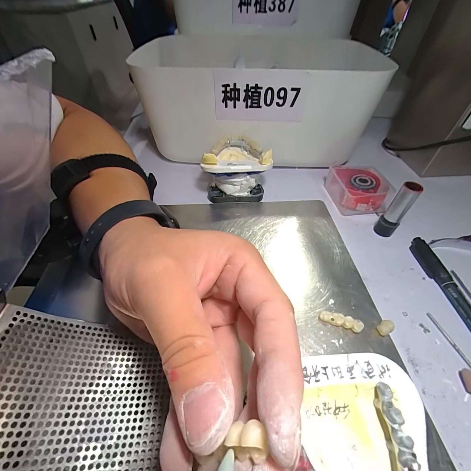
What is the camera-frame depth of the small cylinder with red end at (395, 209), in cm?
23.0
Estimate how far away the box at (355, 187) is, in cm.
27.9
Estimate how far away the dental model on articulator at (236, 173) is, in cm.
28.3
